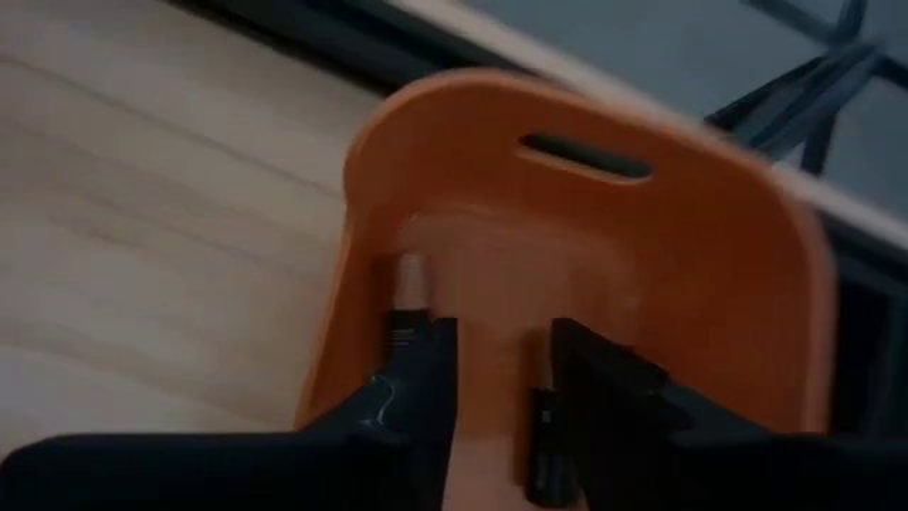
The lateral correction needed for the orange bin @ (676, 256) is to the right.
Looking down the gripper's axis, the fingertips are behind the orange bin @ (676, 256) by 1.2 in.
